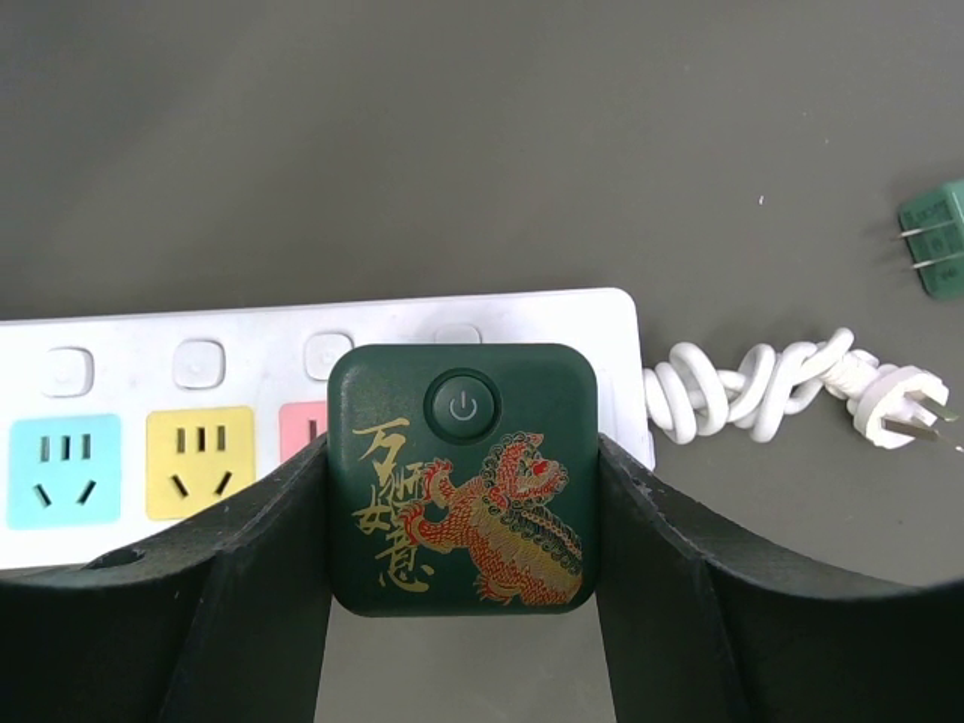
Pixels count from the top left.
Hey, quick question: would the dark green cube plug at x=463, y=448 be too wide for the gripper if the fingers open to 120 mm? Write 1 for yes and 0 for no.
0
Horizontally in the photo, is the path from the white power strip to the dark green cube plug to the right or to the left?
Right
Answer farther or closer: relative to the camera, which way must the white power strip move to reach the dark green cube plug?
Closer
